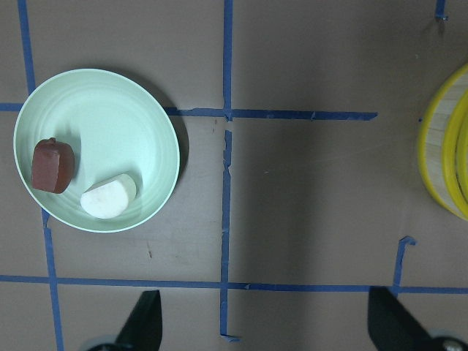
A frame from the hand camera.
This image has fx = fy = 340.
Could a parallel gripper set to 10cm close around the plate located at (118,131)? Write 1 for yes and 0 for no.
0
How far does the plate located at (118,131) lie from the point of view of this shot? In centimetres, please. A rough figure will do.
42cm.
